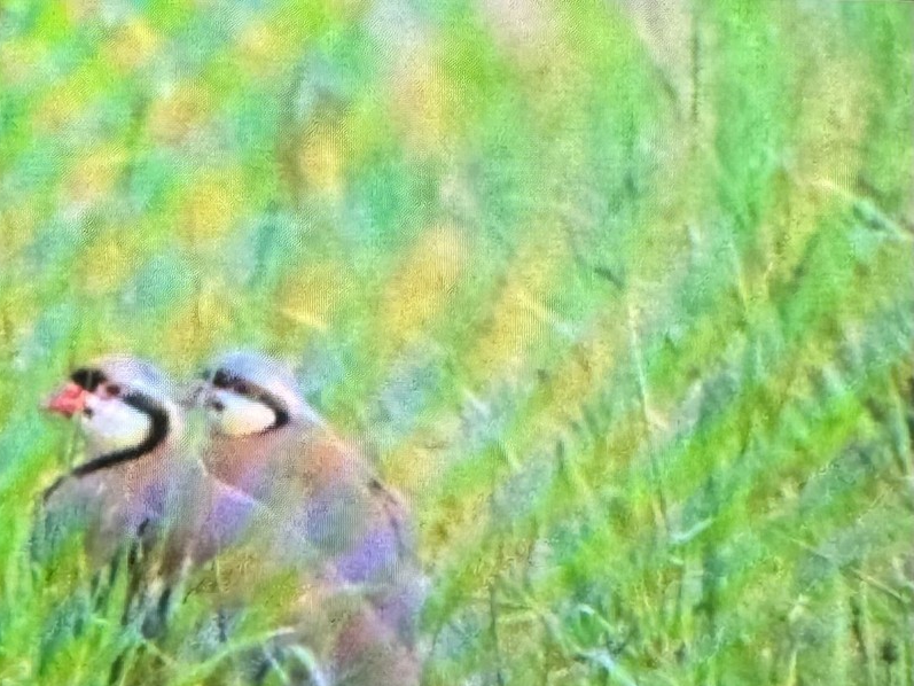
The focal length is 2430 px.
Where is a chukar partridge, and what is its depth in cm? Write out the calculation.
Pixel: (311, 481)
Endpoints: (212, 365), (419, 610)
Apparent size = sqrt((419 - 212)**2 + (610 - 365)**2) = 321 px
Actual size ~ 16.0 cm
Depth = focal length * actual size / apparent size = 2430 * 16.0 / 321 = 121.1 cm
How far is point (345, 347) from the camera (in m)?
1.226
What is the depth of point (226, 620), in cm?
119.6
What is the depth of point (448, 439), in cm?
122.4
